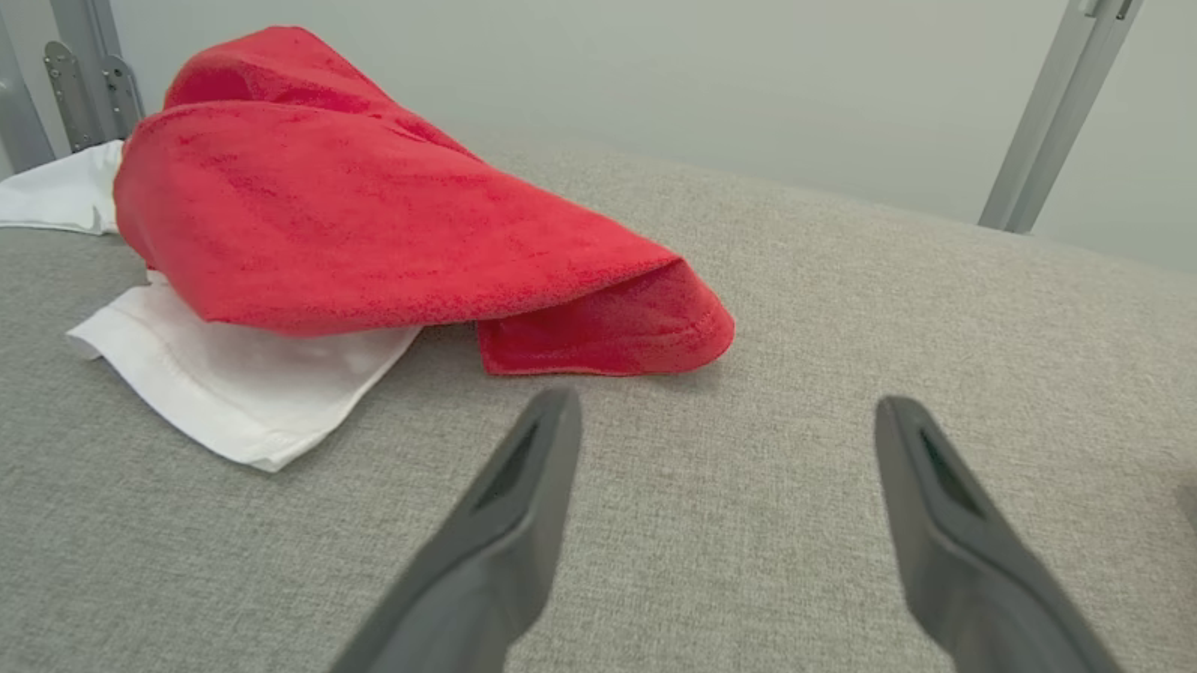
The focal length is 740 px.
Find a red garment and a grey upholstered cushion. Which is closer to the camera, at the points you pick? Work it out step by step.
Red garment: pixel (313, 212), depth ≈ 22.1 cm
Grey upholstered cushion: pixel (53, 603), depth ≈ 17.8 cm
Depths: 17.8 < 22.1
Answer: grey upholstered cushion
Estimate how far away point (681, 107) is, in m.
0.72
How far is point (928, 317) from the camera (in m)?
0.34
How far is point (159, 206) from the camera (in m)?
0.22
